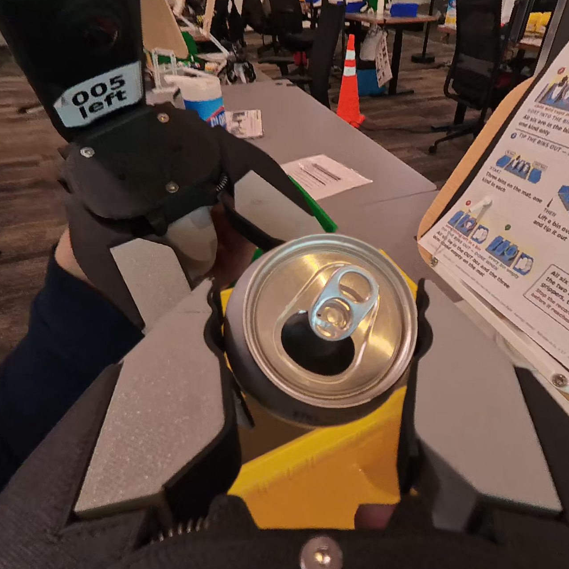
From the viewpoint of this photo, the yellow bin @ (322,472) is 32.7 centimeters away.
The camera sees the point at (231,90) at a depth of 163.2 centimeters.
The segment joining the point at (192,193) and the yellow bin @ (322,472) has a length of 27.8 centimeters.
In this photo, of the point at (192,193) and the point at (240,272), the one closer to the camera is the point at (192,193).
